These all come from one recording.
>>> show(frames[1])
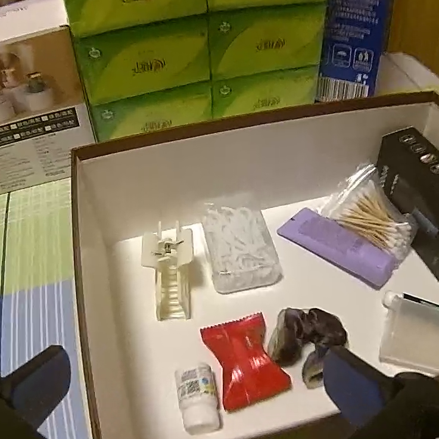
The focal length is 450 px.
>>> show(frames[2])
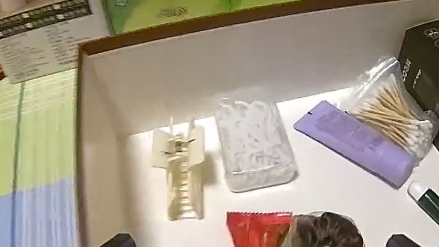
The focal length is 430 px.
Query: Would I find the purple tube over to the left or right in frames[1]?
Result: Right
